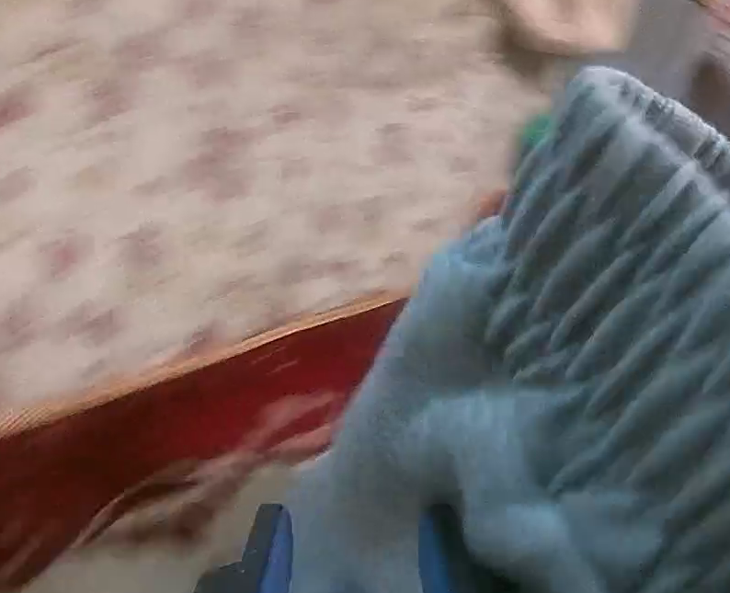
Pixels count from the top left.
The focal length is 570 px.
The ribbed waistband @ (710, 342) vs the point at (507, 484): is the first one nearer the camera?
Yes
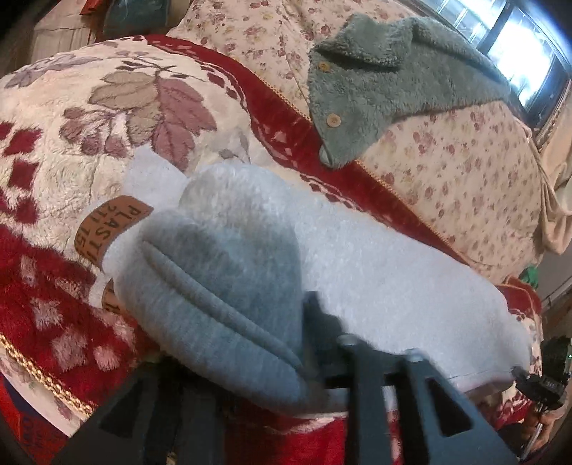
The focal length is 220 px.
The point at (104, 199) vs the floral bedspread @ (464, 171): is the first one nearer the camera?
Yes
